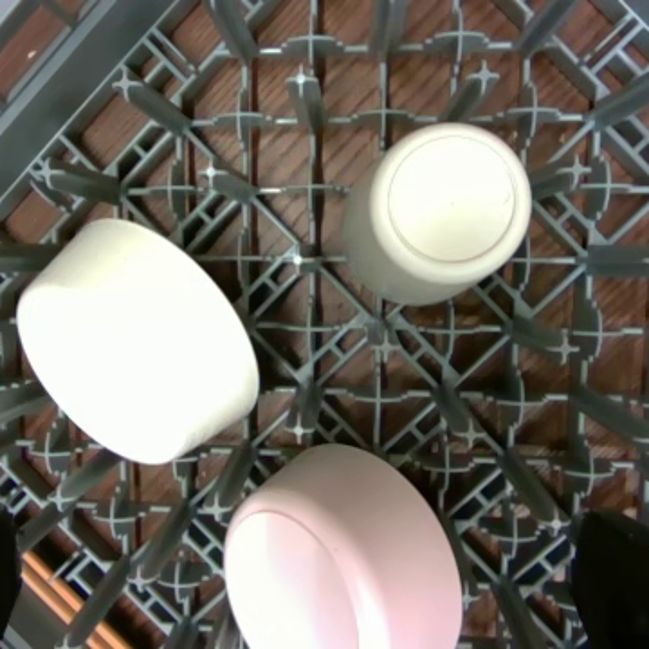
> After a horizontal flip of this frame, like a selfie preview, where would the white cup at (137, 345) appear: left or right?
right
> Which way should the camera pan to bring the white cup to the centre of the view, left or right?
left
